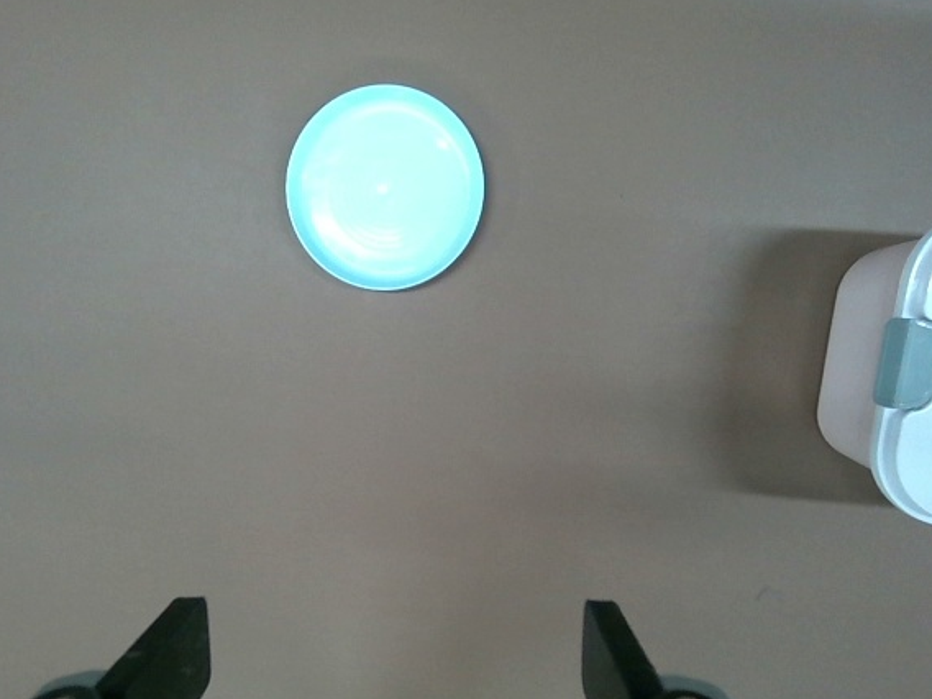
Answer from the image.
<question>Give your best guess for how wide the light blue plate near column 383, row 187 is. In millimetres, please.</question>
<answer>185 mm.</answer>
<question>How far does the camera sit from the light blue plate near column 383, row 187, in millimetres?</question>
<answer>597 mm.</answer>
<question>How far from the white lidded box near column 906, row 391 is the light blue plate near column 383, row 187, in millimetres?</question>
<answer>456 mm.</answer>
